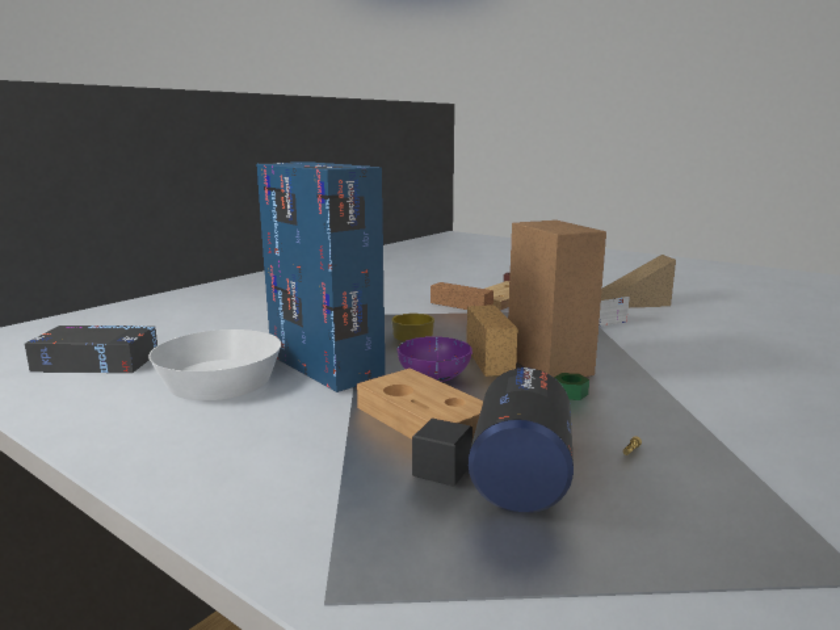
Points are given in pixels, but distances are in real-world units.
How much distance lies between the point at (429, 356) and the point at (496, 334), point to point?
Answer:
About 3.7 inches
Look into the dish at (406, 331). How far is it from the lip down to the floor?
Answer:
About 0.8 inches
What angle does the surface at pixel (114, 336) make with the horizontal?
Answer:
About 0 deg
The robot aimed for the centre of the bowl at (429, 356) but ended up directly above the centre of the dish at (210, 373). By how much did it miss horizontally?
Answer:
About 9.5 inches
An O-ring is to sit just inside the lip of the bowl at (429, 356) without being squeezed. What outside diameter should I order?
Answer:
About 3.2 inches
